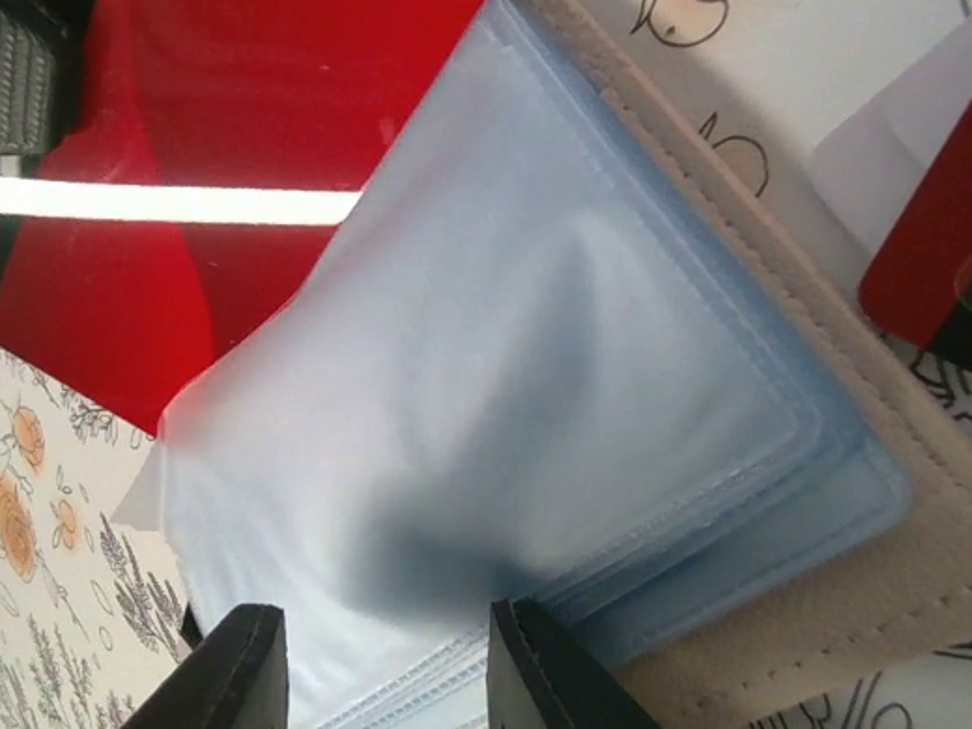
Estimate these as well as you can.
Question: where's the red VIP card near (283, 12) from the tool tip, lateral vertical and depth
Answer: Left 14 mm, up 68 mm, forward 25 mm.

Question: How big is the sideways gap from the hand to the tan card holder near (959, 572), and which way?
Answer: Right 48 mm.

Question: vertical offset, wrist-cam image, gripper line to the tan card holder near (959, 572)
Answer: Up 26 mm.

